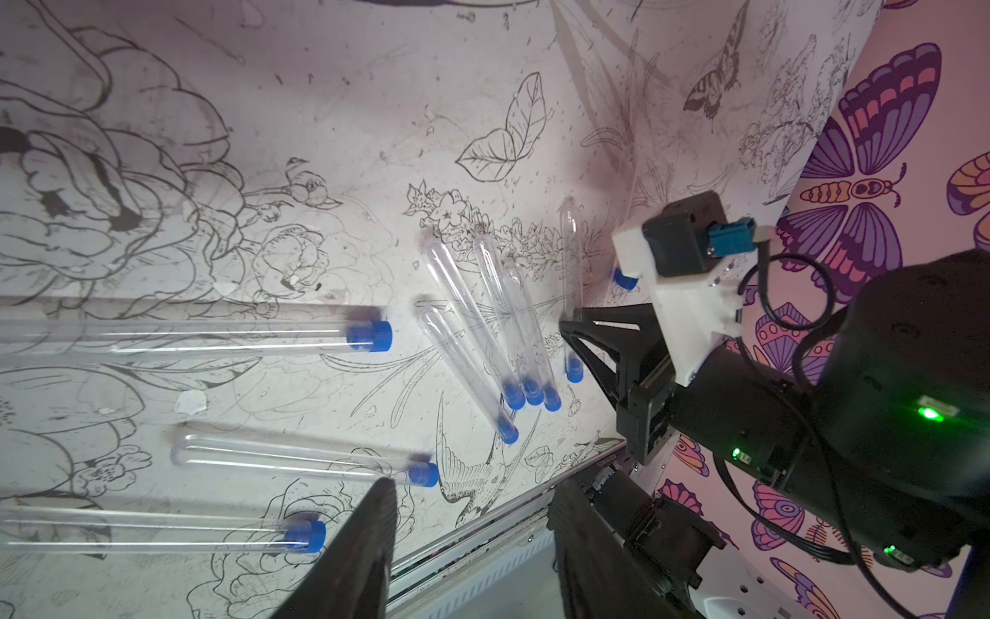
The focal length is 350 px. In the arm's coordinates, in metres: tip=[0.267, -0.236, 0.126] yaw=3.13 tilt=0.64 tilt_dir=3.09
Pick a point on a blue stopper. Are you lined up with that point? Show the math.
Blue stopper: at (424, 471)
Where the gripper would land if lowered vertically: (344, 319)
Error right in the image: about 0.030 m
Error up in the image: about -0.127 m
Image right, in the arm's axes = (cos(yaw), sin(yaw)) = (cos(3.13), sin(3.13)) = (-1.000, 0.012)
Image up, in the arm's axes = (-sin(yaw), cos(yaw)) = (-0.012, -1.000)
Move = error right * image right + error up * image up = 0.030 * (-1.000, 0.012) + (-0.127) * (-0.012, -1.000) = (-0.028, 0.127) m
Target = tip + move = (0.267, -0.236) + (-0.028, 0.127) = (0.239, -0.109) m
Length of the move = sqrt((-0.028)^2 + 0.127^2) = 0.130 m
Lined up (within 0.02 m)? 0.130 >= 0.02, so no
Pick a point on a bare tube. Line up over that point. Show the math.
Bare tube: at (201, 450)
Where the gripper would land if lowered vertically: (344, 319)
Error right in the image: about -0.074 m
Error up in the image: about -0.043 m
Image right, in the arm's axes = (cos(yaw), sin(yaw)) = (cos(3.13), sin(3.13)) = (-1.000, 0.012)
Image up, in the arm's axes = (-sin(yaw), cos(yaw)) = (-0.012, -1.000)
Move = error right * image right + error up * image up = -0.074 * (-1.000, 0.012) + (-0.043) * (-0.012, -1.000) = (0.075, 0.042) m
Target = tip + move = (0.267, -0.236) + (0.075, 0.042) = (0.342, -0.194) m
Length of the move = sqrt(0.075^2 + 0.042^2) = 0.086 m
Lined up before the move (within 0.02 m)? 0.086 >= 0.02, so no
